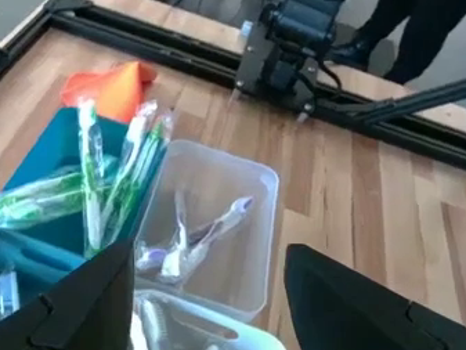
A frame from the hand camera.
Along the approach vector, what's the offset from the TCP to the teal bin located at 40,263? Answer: 24.2 centimeters forward.
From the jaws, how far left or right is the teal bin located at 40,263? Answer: For the teal bin located at 40,263: 12.3 centimeters to the left.
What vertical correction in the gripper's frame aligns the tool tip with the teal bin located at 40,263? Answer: In the gripper's own frame, the vertical correction needed to align with the teal bin located at 40,263 is 13.3 centimeters down.
